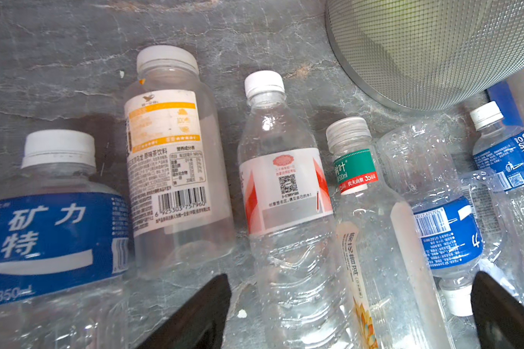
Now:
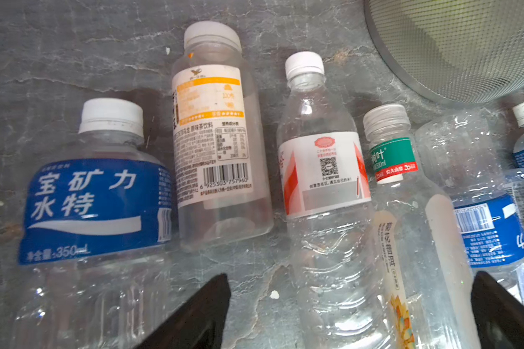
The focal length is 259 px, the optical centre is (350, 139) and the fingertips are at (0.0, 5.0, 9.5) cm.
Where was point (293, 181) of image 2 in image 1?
[253, 201]
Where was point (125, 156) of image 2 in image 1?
[74, 189]
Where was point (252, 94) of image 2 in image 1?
[210, 115]
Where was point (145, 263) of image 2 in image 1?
[99, 296]
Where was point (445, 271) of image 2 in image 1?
[410, 275]
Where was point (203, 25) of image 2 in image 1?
[157, 49]
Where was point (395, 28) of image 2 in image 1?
[355, 43]
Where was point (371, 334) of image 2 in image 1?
[334, 344]
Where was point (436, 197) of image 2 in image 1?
[398, 205]
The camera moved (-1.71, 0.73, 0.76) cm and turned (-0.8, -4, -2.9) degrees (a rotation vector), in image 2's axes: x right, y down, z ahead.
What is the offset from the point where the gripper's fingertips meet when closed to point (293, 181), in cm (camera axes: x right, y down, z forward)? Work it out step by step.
Match in image 1: (253, 201)
Lens distortion: small
Without the rotation = (253, 201) rotated by (0.8, 4, 2.9) degrees = (271, 191)
Disparity in x = 271 − 293 = -22 px
Pixels from centre = 271 − 350 = -79 px
Depth = (focal length × move right − pixels from centre × move ahead) / disparity = (259 × (-1.71) − (-79) × 0.76) / (-22) = (-442.89 − (-60.04)) / (-22) = -382.85 / (-22) = 17.4 cm
Right of the camera ≈ -3.8 cm
Down from the camera ≈ 2.6 cm
Offset = (right, down, depth) − fingertips = (-3.8, 2.6, 17.4) − (0.0, 5.0, 9.5) = (-3.8, -2.4, 7.9) cm
Between the fingers? no
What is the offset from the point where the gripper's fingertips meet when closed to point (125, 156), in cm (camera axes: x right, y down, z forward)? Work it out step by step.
Match in image 1: (74, 189)
Lens distortion: small
Without the rotation = (74, 189) rotated by (0.8, 4, 2.9) degrees = (109, 169)
Disparity in x = 109 − 125 = -16 px
Pixels from centre = 109 − 350 = -241 px
Depth = (focal length × move right − pixels from centre × move ahead) / disparity = (259 × (-1.71) − (-241) × 0.76) / (-16) = (-442.89 − (-183.16)) / (-16) = -259.73 / (-16) = 16.2 cm
Right of the camera = (x − centre x) × depth / focal length = (125 − 350) × 16.2 / 259 = -14.1 cm
Down from the camera = (y − centre y) × depth / focal length = (156 − 139) × 16.2 / 259 = 1.1 cm
Offset = (right, down, depth) − fingertips = (-14.1, 1.1, 16.2) − (0.0, 5.0, 9.5) = (-14.1, -3.9, 6.7) cm
Between the fingers? no
